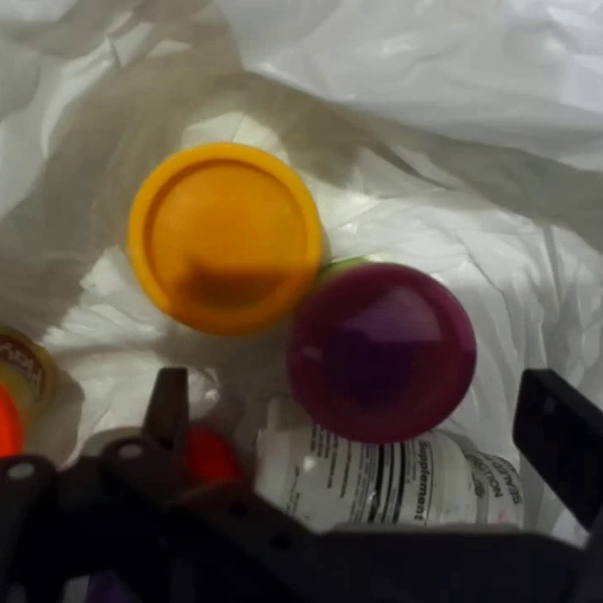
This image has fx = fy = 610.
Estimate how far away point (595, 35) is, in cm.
14.1
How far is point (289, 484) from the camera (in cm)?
18.5
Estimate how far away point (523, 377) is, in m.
0.157
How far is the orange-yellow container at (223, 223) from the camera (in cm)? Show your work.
Actual span ≈ 5.0 cm
Edge pixels: (137, 194), (312, 282)
Span in pixels = √((312 - 137)² + (282 - 194)²) = 196 px
Distance from the camera = focal length × actual span / span in pixels = 610 × 5.0 / 196 = 15.6 cm
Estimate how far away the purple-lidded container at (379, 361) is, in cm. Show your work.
Actual span ≈ 5.0 cm
Edge pixels: (289, 333), (473, 373)
Span in pixels = √((473 - 289)² + (373 - 333)²) = 188 px
Distance from the camera = focal length × actual span / span in pixels = 610 × 5.0 / 188 = 16.2 cm
